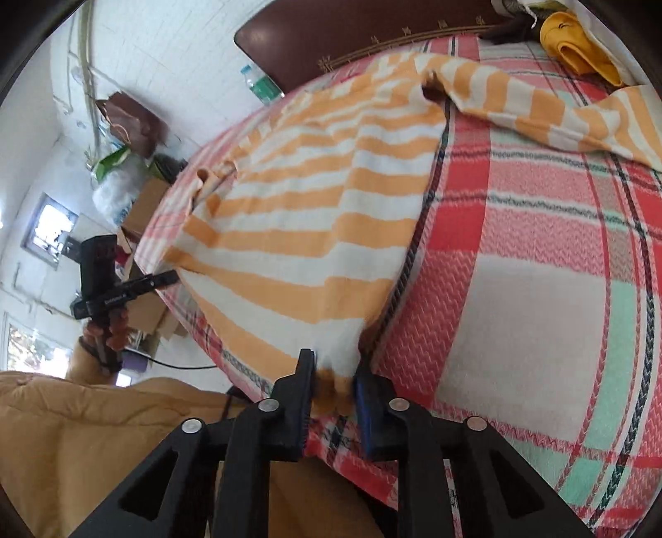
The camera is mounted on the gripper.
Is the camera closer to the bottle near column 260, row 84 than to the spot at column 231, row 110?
yep
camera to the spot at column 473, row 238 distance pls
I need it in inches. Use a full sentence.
From the viewpoint of this photo, the spot at column 473, row 238 is 5.5 inches away.
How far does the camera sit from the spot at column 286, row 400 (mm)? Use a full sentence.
From the viewpoint of this photo, the spot at column 286, row 400 is 83 millimetres away.
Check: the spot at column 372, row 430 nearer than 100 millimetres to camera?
yep
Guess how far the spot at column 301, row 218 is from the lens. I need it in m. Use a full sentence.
In this image, the depth of the spot at column 301, row 218 is roughly 0.220 metres.
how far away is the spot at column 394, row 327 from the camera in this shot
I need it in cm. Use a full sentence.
The spot at column 394, row 327 is at a depth of 15.0 centimetres.
